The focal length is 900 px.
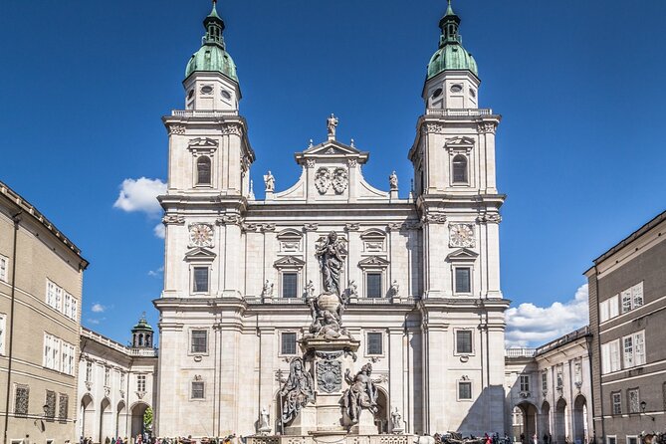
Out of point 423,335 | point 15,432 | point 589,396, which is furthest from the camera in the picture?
point 423,335

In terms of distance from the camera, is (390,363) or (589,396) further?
(390,363)

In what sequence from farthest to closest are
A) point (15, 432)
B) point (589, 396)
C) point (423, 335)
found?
1. point (423, 335)
2. point (589, 396)
3. point (15, 432)

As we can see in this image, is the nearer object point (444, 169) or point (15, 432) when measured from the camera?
point (15, 432)

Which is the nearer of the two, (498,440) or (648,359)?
(648,359)

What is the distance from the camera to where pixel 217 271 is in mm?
67312

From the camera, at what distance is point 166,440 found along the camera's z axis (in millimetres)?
61844

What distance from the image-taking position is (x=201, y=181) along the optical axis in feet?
228

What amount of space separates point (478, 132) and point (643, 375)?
29.9 metres

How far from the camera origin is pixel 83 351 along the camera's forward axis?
196 feet

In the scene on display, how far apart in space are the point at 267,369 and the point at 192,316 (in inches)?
272

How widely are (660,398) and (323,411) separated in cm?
1685

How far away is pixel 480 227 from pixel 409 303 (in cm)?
787

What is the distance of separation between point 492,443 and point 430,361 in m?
9.97

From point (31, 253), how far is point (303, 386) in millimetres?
15887

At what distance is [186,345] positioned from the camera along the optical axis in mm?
66312

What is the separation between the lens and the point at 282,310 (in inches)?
2665

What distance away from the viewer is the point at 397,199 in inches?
2778

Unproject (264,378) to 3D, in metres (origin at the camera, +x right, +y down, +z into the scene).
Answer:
(-5.13, 11.72, 66.94)

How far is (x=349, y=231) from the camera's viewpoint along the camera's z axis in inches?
2744

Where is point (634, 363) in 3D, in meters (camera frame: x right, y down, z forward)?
(15.32, 7.21, 45.50)

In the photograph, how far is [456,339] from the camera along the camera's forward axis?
2601 inches

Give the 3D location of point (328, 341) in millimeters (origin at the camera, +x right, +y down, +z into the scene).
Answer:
(-201, 4843, 36156)
